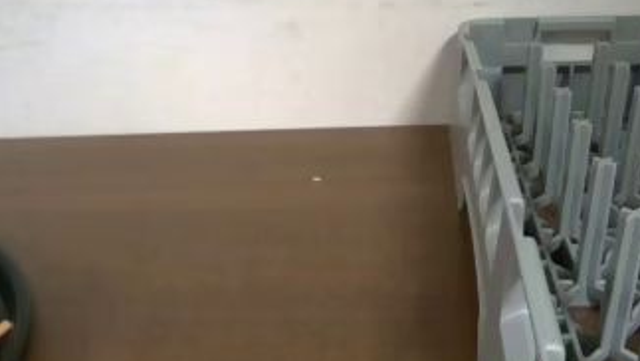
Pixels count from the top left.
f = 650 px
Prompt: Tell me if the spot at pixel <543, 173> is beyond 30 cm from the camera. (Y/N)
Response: Y

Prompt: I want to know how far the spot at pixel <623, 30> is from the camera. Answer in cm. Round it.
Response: 55

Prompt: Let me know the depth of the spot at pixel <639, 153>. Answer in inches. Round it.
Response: 18

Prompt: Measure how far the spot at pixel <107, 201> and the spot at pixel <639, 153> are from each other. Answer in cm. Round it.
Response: 42

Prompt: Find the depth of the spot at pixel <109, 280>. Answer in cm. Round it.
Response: 44

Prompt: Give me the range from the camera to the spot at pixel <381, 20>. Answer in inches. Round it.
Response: 23

